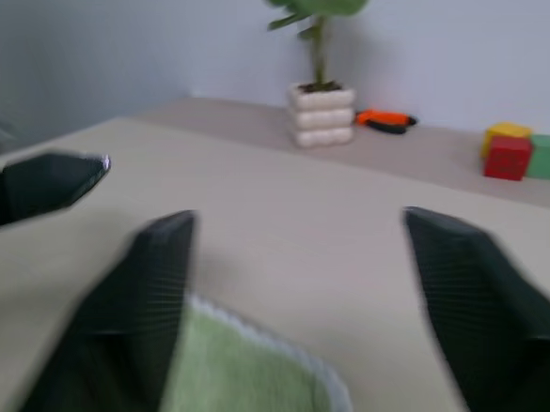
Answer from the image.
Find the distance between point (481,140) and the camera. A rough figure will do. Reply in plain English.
From where the picture was taken, point (481,140) is about 54 cm away.
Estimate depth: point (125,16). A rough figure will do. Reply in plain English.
The camera sees point (125,16) at a depth of 84 cm.
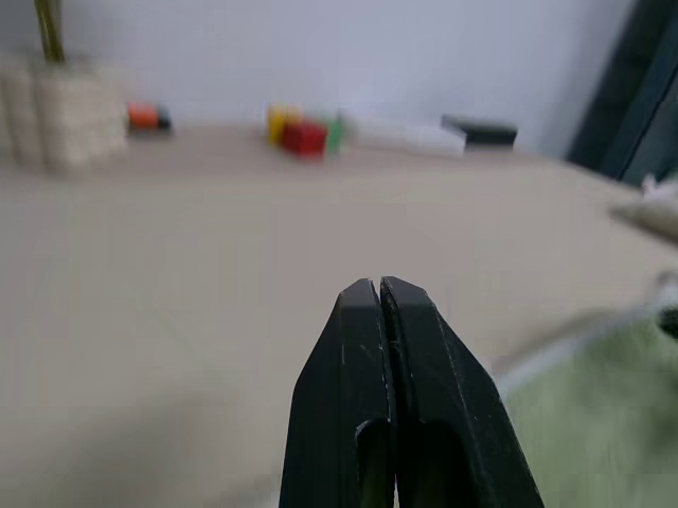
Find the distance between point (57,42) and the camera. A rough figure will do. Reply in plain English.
From where the picture was taken, point (57,42) is about 35 cm away.
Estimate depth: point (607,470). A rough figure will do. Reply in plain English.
The camera sees point (607,470) at a depth of 18 cm.
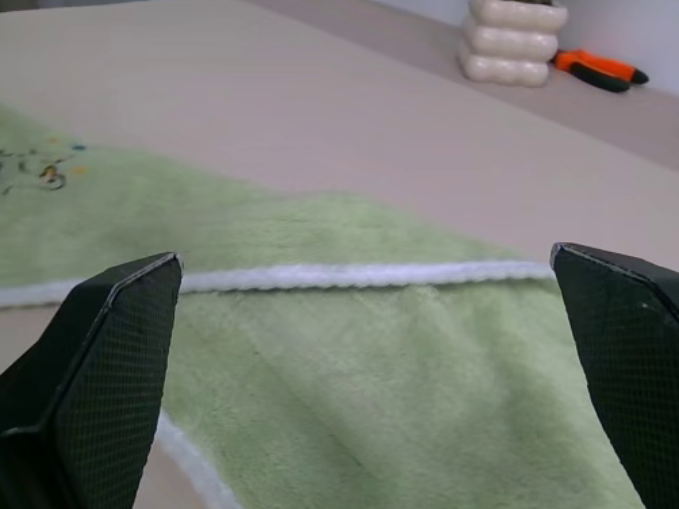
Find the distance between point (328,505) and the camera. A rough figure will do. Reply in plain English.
From where the picture was taken, point (328,505) is about 18 cm away.
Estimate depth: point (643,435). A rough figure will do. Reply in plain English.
The camera sees point (643,435) at a depth of 8 cm.
